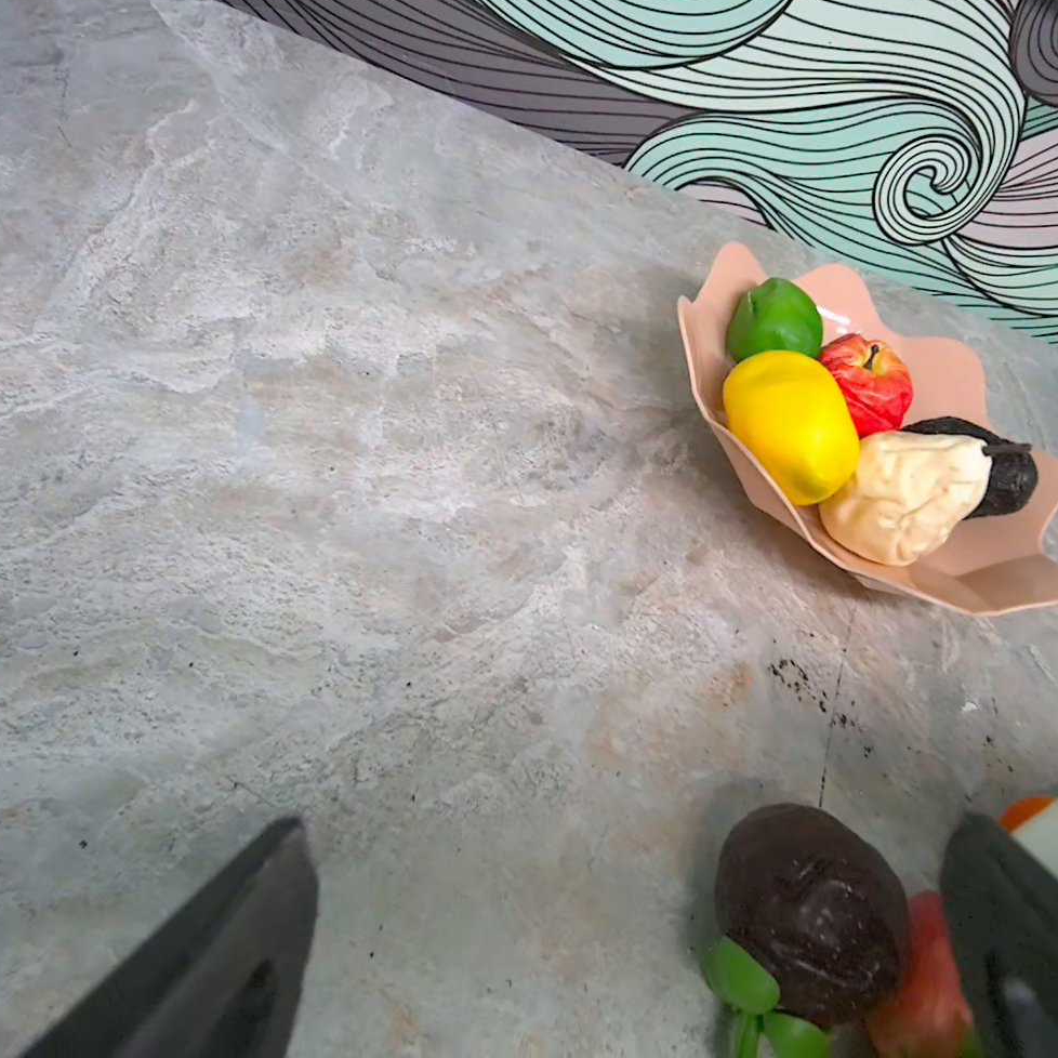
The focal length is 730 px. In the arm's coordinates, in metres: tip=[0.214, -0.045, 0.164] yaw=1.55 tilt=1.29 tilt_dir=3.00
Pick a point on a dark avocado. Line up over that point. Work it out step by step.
Dark avocado: pixel (814, 909)
Going straight down, the gripper lands at: (384, 1054)
Gap right in the picture ≈ 0.109 m
Gap up in the picture ≈ 0.030 m
Picture right, in the arm's axes = (cos(yaw), sin(yaw)) = (cos(1.55), sin(1.55)) = (0.021, 1.000)
Picture up, in the arm's axes = (-sin(yaw), cos(yaw)) = (-1.000, 0.021)
Move = gap right × picture right + gap up × picture up = 0.109 × (0.021, 1.000) + 0.030 × (-1.000, 0.021) = (-0.028, 0.110) m
New position = tip + move = (0.214, -0.045) + (-0.028, 0.110) = (0.186, 0.065) m
Distance to move = √((-0.028)² + 0.110²) = 0.114 m
Lined up already (within 0.02 m)? 0.114 ≥ 0.02, so no
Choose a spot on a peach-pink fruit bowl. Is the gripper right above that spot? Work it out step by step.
Peach-pink fruit bowl: pixel (987, 584)
Going straight down, the gripper lands at: (384, 1054)
Gap right in the picture ≈ 0.258 m
Gap up in the picture ≈ 0.184 m
Picture right, in the arm's axes = (cos(yaw), sin(yaw)) = (cos(1.55), sin(1.55)) = (0.021, 1.000)
Picture up, in the arm's axes = (-sin(yaw), cos(yaw)) = (-1.000, 0.021)
Move = gap right × picture right + gap up × picture up = 0.258 × (0.021, 1.000) + 0.184 × (-1.000, 0.021) = (-0.179, 0.262) m
New position = tip + move = (0.214, -0.045) + (-0.179, 0.262) = (0.035, 0.217) m
Distance to move = √((-0.179)² + 0.262²) = 0.317 m
Lined up (within 0.02 m)? 0.317 ≥ 0.02, so no
